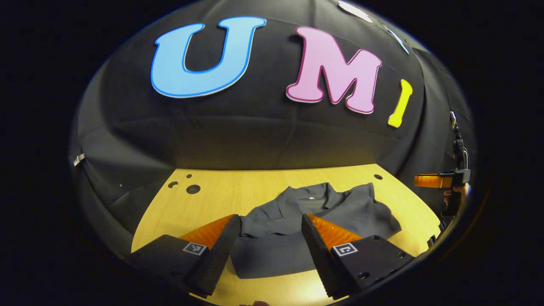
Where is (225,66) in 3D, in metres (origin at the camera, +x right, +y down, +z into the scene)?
(-0.123, -0.267, 0.271)

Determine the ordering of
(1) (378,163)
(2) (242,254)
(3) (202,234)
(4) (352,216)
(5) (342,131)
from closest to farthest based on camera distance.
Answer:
(3) (202,234), (2) (242,254), (4) (352,216), (5) (342,131), (1) (378,163)

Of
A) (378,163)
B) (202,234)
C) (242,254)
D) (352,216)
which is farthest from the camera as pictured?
(378,163)

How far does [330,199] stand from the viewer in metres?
0.415

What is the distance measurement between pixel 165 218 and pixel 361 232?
0.573m

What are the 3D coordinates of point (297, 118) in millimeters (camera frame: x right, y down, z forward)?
(81, -135, 411)

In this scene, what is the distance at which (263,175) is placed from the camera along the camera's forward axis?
53.6 cm

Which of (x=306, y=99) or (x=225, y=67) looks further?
(x=306, y=99)

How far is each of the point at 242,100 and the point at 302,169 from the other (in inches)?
16.01

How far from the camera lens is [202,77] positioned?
0.898ft

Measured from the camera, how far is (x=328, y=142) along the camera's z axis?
1.610ft

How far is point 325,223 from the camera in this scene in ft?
0.386

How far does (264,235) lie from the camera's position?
0.944 feet

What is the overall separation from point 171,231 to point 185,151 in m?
0.327

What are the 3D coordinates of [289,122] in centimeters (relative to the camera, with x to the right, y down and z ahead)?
(5.6, -12.2, 41.7)

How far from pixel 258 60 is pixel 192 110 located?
25.1 centimetres

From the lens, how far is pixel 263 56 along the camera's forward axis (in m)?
0.273

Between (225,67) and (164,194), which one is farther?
(164,194)

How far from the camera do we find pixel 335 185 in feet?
1.619

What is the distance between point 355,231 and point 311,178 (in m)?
0.303

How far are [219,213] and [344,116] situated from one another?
0.541m

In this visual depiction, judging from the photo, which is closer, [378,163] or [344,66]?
[344,66]

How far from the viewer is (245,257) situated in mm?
218
